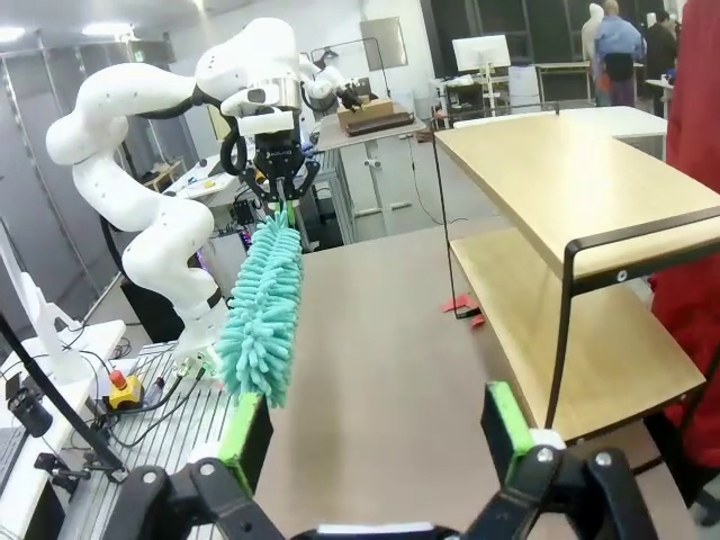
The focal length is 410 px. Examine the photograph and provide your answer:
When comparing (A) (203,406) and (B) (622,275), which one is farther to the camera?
(A) (203,406)

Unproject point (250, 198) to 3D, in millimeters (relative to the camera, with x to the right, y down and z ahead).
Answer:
(-633, -477, 2235)

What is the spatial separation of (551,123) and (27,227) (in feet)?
12.525

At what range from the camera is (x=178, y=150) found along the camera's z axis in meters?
5.047

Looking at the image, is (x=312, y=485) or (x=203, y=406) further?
(x=203, y=406)

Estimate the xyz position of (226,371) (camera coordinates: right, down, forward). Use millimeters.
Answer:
(-119, 80, 341)

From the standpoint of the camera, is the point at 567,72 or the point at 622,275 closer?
the point at 622,275

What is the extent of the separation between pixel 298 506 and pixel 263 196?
46.4 cm

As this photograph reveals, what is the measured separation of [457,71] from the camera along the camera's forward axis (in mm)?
5683

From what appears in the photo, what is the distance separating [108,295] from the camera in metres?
3.305

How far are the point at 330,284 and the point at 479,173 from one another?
592mm

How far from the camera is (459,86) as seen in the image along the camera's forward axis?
473.5cm

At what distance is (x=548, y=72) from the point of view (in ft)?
17.303

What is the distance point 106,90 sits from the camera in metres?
0.605

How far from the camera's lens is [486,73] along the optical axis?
4.698 m

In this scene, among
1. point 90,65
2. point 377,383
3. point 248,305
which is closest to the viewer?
point 248,305

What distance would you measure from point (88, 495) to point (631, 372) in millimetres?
1030

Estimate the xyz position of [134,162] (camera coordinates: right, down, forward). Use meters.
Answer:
(-2.771, -1.459, 4.283)

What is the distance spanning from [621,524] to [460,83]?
17.601ft

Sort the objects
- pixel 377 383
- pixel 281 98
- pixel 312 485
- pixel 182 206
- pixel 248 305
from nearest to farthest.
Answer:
1. pixel 248 305
2. pixel 312 485
3. pixel 281 98
4. pixel 377 383
5. pixel 182 206

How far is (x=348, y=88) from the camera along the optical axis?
2.233 m

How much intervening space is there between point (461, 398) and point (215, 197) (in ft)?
7.029

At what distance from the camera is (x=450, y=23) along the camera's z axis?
522.3 cm
